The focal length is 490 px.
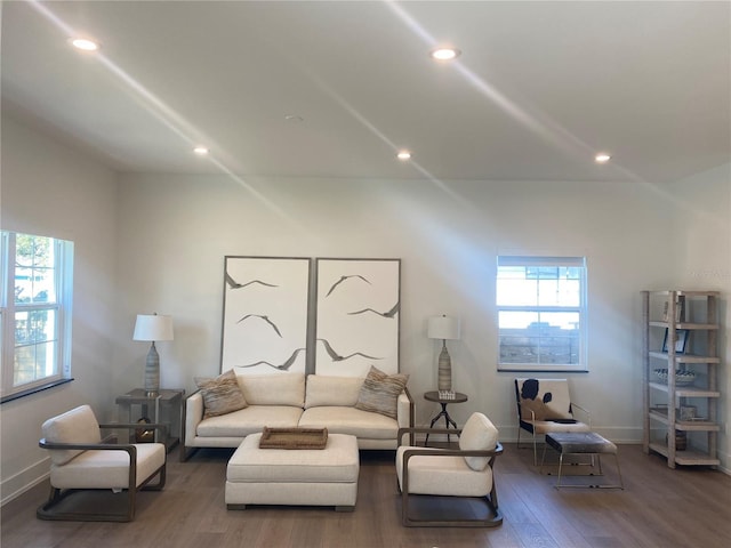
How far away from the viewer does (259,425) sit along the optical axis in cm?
462

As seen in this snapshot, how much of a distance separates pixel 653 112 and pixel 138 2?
10.6 feet

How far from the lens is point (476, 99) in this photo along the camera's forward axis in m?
3.20

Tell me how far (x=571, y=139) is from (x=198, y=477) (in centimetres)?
431

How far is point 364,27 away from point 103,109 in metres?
2.24

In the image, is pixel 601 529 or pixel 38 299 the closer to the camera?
pixel 601 529

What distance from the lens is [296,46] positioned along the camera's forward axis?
252 cm

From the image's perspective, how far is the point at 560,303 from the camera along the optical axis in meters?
5.81

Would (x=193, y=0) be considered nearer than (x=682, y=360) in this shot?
Yes

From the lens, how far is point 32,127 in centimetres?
395

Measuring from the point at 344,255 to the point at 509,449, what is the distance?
281 centimetres

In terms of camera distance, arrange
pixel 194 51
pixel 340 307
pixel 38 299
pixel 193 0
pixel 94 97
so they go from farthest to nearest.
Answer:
pixel 340 307, pixel 38 299, pixel 94 97, pixel 194 51, pixel 193 0

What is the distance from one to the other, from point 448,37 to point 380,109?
40.9 inches

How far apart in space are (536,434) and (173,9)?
4.77 meters

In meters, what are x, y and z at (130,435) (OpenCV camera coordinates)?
(-2.41, 1.66, 5.05)

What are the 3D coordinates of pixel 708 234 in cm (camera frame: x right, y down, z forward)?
(352, -40, 504)

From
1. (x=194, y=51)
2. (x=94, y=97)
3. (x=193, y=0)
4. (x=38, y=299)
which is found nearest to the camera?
(x=193, y=0)

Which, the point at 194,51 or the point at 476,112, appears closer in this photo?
the point at 194,51

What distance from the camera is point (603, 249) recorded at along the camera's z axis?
5.70 metres

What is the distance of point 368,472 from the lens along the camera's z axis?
457 centimetres

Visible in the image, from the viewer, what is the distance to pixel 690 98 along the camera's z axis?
3.13 metres

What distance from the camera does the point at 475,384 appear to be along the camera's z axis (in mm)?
5609

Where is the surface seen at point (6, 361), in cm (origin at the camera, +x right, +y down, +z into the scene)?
(-283, 69, 387)
